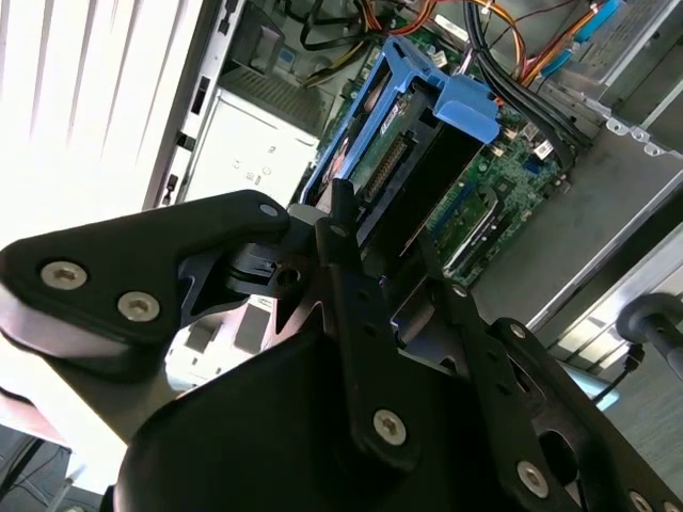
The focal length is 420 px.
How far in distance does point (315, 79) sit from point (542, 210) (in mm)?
278

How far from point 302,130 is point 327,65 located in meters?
0.150

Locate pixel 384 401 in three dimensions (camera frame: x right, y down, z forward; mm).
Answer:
(7, 25, 70)

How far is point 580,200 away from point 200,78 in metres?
0.360

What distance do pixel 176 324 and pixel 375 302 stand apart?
1.62 inches

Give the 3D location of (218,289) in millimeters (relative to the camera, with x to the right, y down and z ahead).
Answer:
(-30, 9, 105)

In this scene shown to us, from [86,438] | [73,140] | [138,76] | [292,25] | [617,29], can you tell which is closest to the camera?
[86,438]

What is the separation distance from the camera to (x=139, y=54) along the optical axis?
430 mm

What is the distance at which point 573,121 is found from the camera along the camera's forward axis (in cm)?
43.0

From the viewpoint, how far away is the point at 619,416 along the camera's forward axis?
6.284ft

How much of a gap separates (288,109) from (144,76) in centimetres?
21.7

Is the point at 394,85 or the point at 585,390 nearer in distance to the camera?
the point at 394,85

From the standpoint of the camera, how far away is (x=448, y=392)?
0.088m

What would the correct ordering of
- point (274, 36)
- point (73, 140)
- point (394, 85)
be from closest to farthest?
1. point (394, 85)
2. point (274, 36)
3. point (73, 140)

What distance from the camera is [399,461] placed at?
0.203 ft

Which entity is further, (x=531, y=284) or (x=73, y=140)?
(x=73, y=140)

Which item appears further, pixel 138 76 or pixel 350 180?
pixel 138 76

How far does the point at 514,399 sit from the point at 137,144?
50.2 cm

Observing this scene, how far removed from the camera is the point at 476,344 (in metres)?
0.098

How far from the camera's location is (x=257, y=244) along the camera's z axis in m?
0.105

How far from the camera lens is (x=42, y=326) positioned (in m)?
0.064

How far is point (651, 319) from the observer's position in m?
0.540

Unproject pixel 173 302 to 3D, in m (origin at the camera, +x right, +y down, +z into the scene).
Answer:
(-0.029, 0.009, 0.074)
